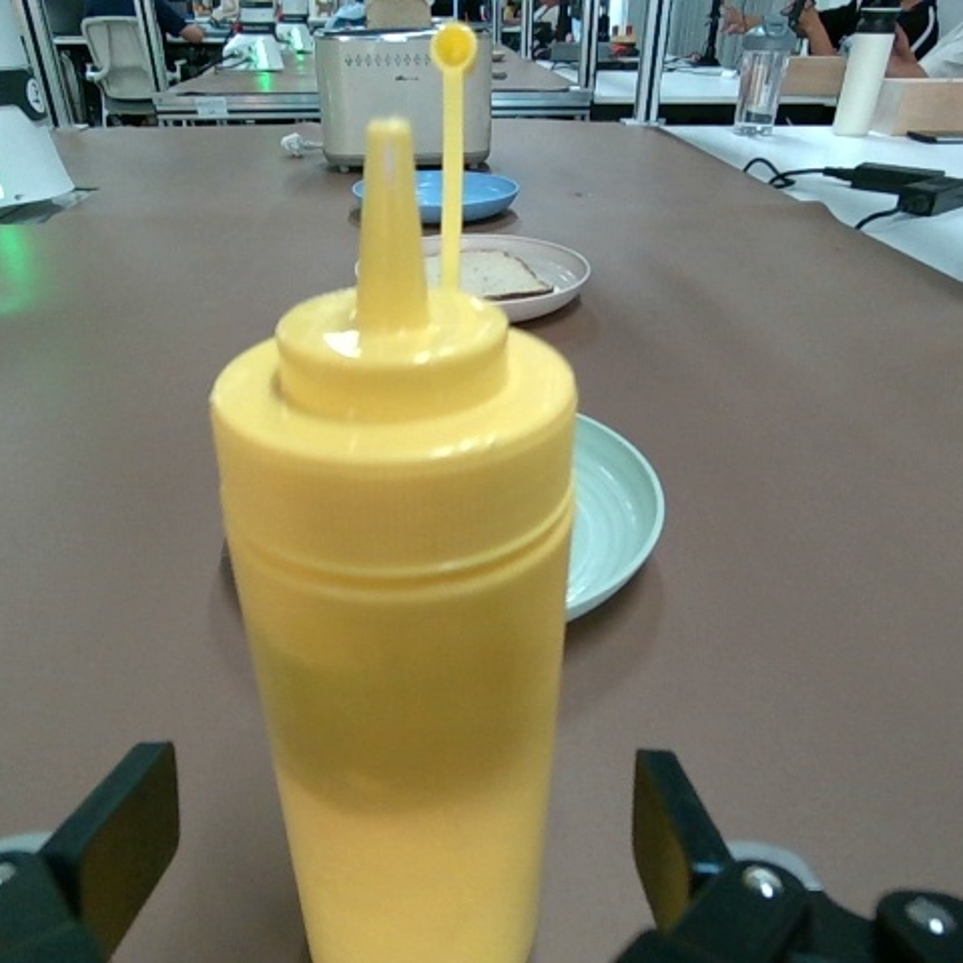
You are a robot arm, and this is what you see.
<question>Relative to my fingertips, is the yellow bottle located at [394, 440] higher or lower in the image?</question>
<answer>Higher</answer>
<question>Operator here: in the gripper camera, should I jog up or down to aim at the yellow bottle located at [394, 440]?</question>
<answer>Up</answer>
